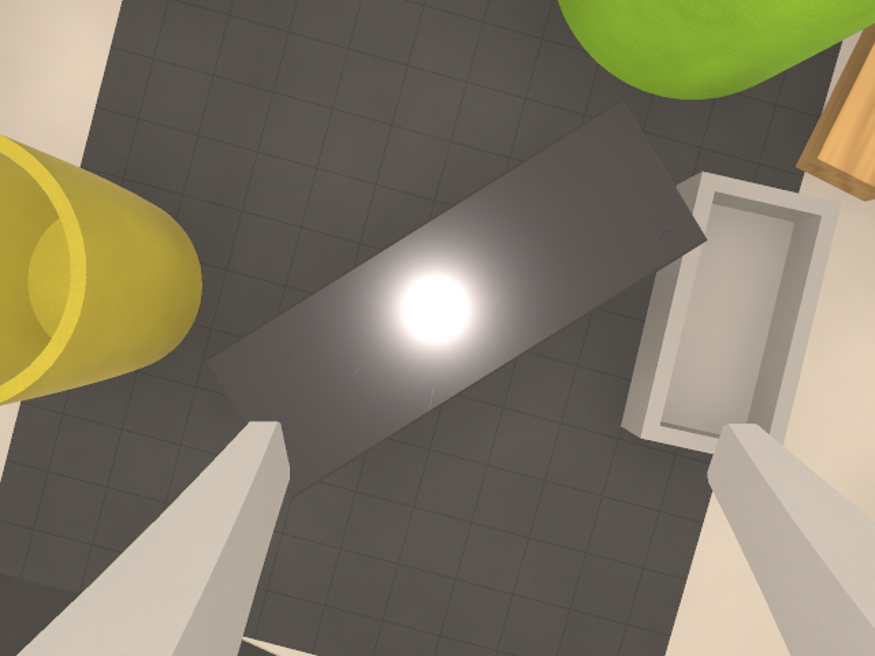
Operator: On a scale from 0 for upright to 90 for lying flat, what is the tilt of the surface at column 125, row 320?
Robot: 1 deg
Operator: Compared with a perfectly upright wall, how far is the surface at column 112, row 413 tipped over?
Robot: 90 deg
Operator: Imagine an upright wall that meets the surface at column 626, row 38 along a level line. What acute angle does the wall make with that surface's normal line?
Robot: 85 deg
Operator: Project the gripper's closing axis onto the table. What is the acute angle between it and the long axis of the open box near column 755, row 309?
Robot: 78 deg
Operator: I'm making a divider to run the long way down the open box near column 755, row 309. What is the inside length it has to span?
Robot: 82 mm
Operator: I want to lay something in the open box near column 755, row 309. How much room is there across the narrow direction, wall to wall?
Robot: 38 mm
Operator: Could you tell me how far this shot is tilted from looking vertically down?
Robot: 2 deg
